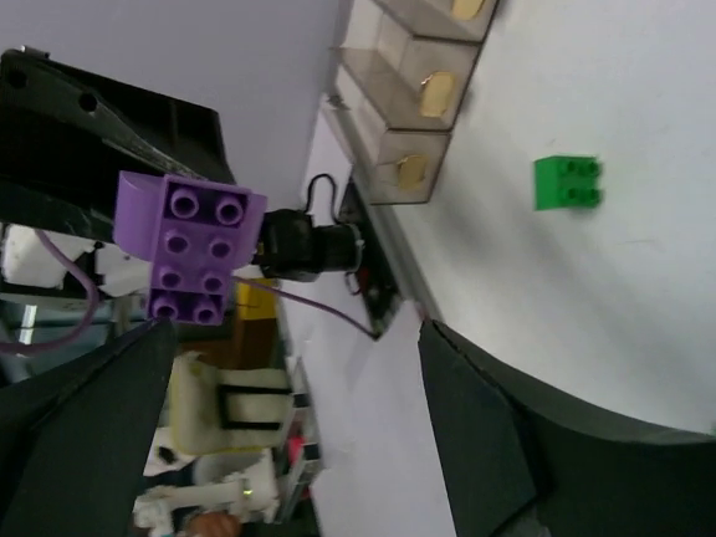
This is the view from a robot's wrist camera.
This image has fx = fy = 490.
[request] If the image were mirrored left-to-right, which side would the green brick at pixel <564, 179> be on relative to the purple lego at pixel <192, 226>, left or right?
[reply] left
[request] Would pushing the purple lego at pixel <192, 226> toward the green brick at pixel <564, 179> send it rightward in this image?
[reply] yes
